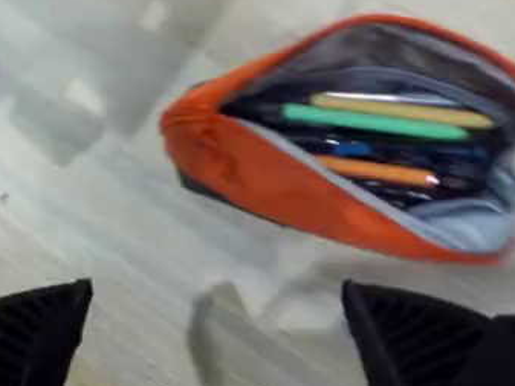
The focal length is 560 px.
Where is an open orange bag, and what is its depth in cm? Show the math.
Pixel: (358, 133)
Endpoints: (178, 99), (512, 155)
Apparent size = sqrt((512 - 178)^2 + (155 - 99)^2) = 339 px
Actual size ≈ 20.4 cm
Distance from the camera = focal length * actual size / apparent size = 560 * 20.4 / 339 = 33.7 cm
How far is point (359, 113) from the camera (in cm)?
35.0
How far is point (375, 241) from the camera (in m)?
0.32
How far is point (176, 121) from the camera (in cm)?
33.3
